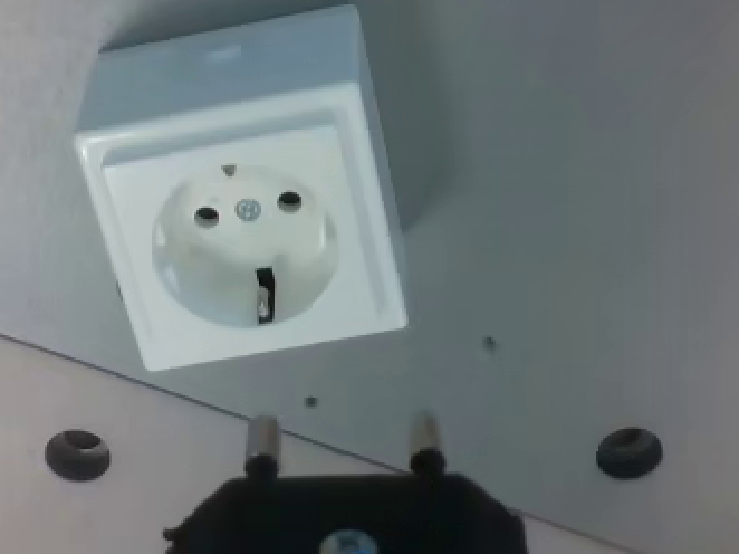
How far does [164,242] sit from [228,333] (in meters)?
0.03

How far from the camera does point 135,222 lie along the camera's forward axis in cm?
28.4

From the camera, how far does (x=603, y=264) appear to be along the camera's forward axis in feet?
1.13

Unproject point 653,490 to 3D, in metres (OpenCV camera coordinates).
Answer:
(0.080, 0.061, 0.382)

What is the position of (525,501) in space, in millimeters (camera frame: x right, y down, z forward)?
(44, 64, 383)

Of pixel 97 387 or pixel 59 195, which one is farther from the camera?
pixel 97 387

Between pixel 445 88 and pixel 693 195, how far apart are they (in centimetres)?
7.0

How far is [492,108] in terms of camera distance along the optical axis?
1.058ft

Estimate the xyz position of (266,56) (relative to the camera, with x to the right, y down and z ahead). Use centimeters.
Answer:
(-2.3, -4.9, 29.2)

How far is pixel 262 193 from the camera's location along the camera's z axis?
0.30 metres

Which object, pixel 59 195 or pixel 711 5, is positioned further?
pixel 59 195

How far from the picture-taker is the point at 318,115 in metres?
0.28

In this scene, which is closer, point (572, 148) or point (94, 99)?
point (94, 99)

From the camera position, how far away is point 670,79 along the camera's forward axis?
0.32 meters

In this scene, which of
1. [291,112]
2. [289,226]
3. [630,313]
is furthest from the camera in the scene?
[630,313]

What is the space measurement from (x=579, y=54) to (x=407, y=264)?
0.07m

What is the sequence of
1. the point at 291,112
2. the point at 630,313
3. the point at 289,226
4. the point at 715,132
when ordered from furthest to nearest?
the point at 630,313, the point at 715,132, the point at 289,226, the point at 291,112

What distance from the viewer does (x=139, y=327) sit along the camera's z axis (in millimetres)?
299

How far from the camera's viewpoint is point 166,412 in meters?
0.36

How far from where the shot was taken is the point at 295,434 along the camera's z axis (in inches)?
14.60

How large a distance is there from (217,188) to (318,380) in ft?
0.28

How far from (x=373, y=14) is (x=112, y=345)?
0.12 metres
